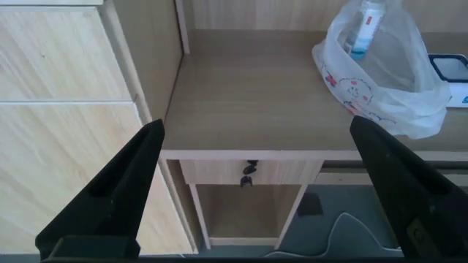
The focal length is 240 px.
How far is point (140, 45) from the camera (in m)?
0.357
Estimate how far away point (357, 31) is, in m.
0.512
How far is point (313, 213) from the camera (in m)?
1.076
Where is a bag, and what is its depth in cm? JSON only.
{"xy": [380, 73], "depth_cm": 57.6}
